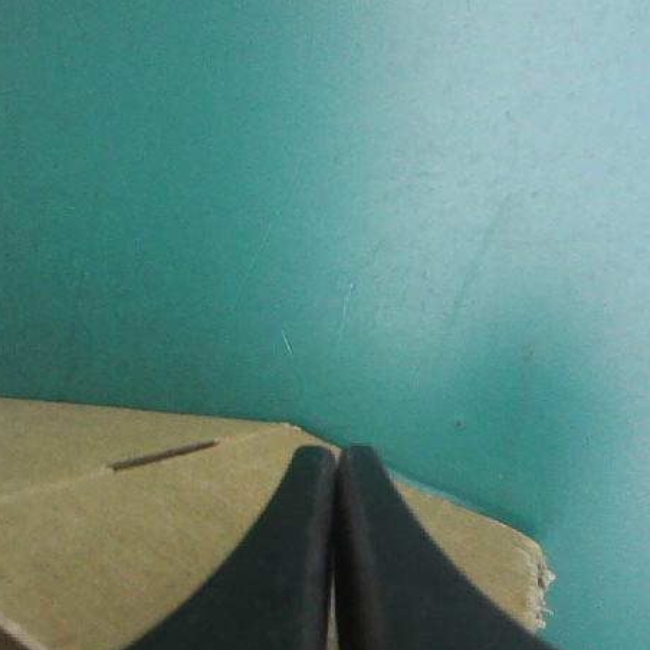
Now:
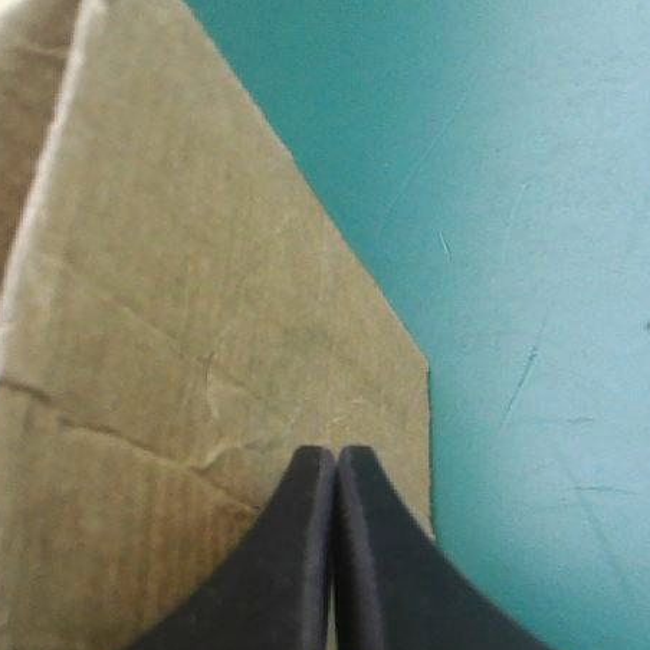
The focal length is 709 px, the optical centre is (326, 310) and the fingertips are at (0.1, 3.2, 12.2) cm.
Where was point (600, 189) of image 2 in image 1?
[416, 291]
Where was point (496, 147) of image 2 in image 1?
[325, 244]
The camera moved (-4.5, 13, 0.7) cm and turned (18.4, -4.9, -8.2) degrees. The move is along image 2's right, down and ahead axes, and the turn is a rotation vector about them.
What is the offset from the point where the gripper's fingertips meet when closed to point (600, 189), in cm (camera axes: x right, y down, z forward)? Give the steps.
In image 1: (416, 291)
Lens distortion: small
Without the rotation = (416, 291) rotated by (-18.4, 4.9, 8.2) degrees = (469, 545)
Parallax in y = 545 - 189 = 356 px
Pixels from centre = 545 - 310 = 235 px
Depth = (focal length * move down - pixels from centre * move ahead) / parallax = (709 * 13 - 235 * 0.7) / 356 = (9217 - 164.5) / 356 = 9052.5 / 356 = 25.4 cm
Right of the camera = (x - centre x) * depth / focal length = (600 - 326) * 25.4 / 709 = 9.8 cm
Down from the camera = (y - centre y) * depth / focal length = (189 - 310) * 25.4 / 709 = -4.3 cm
From the fingertips = (right, down, depth) - fingertips = (9.8, -4.3, 25.4) - (0.1, 3.2, 12.2) = (9.7, -7.5, 13.2) cm
Between the fingers? no
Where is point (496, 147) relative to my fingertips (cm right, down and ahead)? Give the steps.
In image 1: (325, 244)
Lens distortion: small
Without the rotation = (325, 244) rotated by (-18.4, 4.9, 8.2) degrees = (380, 479)
Parallax in y = 479 - 147 = 332 px
Pixels from centre = 479 - 310 = 169 px
Depth = (focal length * move down - pixels from centre * move ahead) / parallax = (709 * 13 - 169 * 0.7) / 332 = (9217 - 118.3) / 332 = 9098.7 / 332 = 27.4 cm
Right of the camera = (x - centre x) * depth / focal length = (496 - 326) * 27.4 / 709 = 6.6 cm
Down from the camera = (y - centre y) * depth / focal length = (147 - 310) * 27.4 / 709 = -6.3 cm
From the fingertips = (right, down, depth) - fingertips = (6.6, -6.3, 27.4) - (0.1, 3.2, 12.2) = (6.5, -9.5, 15.2) cm
Between the fingers? no
